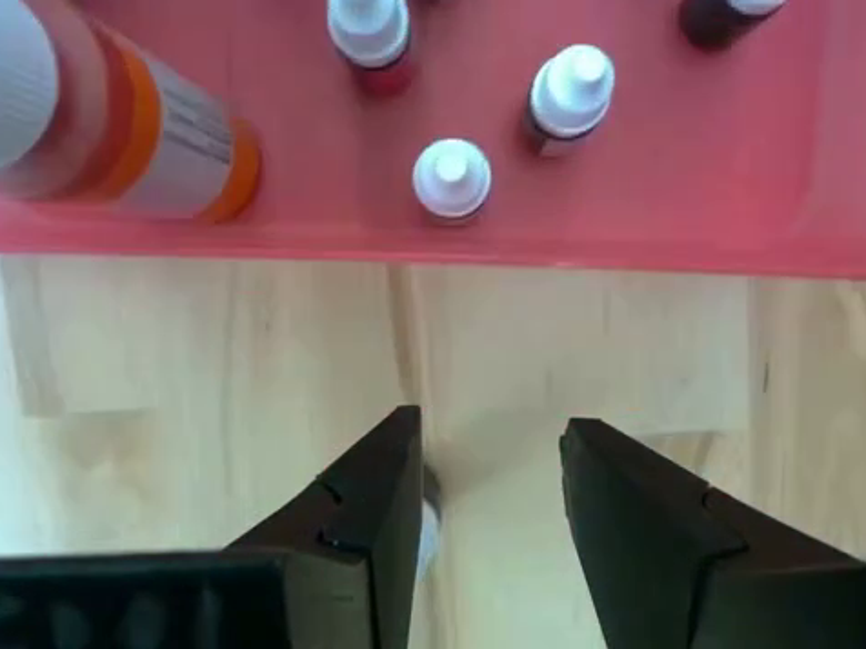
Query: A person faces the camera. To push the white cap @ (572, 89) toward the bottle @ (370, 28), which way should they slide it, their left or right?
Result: right
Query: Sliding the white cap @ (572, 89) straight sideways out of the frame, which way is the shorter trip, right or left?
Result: right
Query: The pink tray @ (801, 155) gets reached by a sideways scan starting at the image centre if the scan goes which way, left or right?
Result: right
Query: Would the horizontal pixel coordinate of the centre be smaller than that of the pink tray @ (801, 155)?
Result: yes
